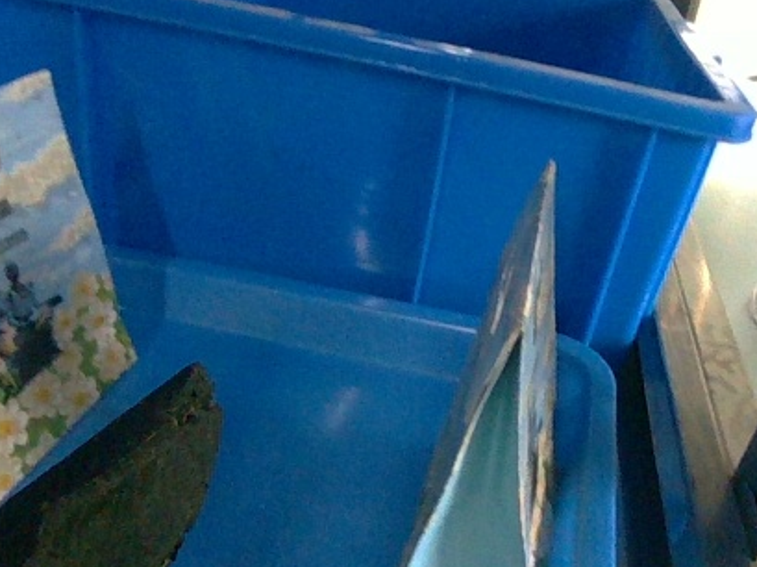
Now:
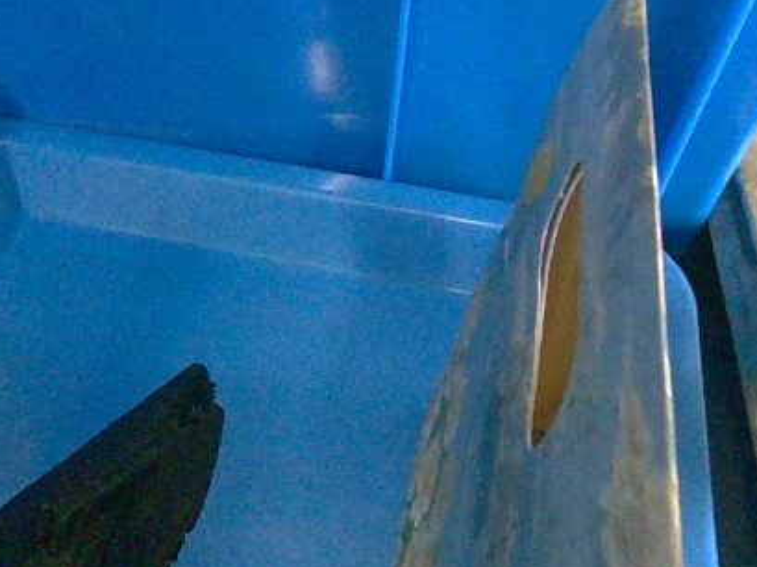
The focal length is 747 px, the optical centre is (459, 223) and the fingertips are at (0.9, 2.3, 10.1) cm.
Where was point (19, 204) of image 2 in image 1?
[165, 310]
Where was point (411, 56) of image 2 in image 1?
[435, 229]
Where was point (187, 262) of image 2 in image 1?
[272, 352]
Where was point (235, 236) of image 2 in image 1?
[306, 336]
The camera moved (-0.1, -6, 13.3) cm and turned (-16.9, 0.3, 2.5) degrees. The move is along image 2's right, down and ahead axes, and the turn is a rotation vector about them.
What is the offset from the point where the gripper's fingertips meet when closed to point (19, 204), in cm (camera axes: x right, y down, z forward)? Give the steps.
Match in image 1: (165, 310)
Lens distortion: small
Corrected for the turn = (165, 310) rotated by (16.9, -0.3, -2.5) degrees = (158, 101)
Shift in x = 158 - 19 = 139 px
Pixels from centre = 158 - 459 = -301 px
Depth = (focal length * move right - pixels from centre * move ahead) / shift = (747 * (-0.1) - (-301) * 13.3) / 139 = (-74.7 - (-4003.3)) / 139 = 3928.6 / 139 = 28.3 cm
Right of the camera = (x - centre x) * depth / focal length = (19 - 459) * 28.3 / 747 = -16.7 cm
Down from the camera = (y - centre y) * depth / focal length = (204 - 223) * 28.3 / 747 = -0.7 cm
Offset = (right, down, depth) - fingertips = (-16.7, -0.7, 28.3) - (0.9, 2.3, 10.1) = (-17.6, -3.0, 18.2) cm
Is that point where the fingertips would close? no
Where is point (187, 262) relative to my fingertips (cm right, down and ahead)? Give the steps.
Match in image 1: (272, 352)
Lens distortion: small
Corrected for the turn = (272, 352) rotated by (16.9, -0.3, -2.5) degrees = (270, 138)
Shift in y = 138 - 262 = -124 px
Pixels from centre = 138 - 223 = -85 px
Depth = (focal length * move down - pixels from centre * move ahead) / shift = (747 * (-6) - (-85) * 13.3) / (-124) = (-4482 - (-1130.5)) / (-124) = -3351.5 / (-124) = 27.0 cm
Right of the camera = (x - centre x) * depth / focal length = (187 - 459) * 27.0 / 747 = -9.8 cm
Down from the camera = (y - centre y) * depth / focal length = (262 - 223) * 27.0 / 747 = 1.4 cm
Offset = (right, down, depth) - fingertips = (-9.8, 1.4, 27.0) - (0.9, 2.3, 10.1) = (-10.7, -0.9, 16.9) cm
Is that point where the fingertips would close? no
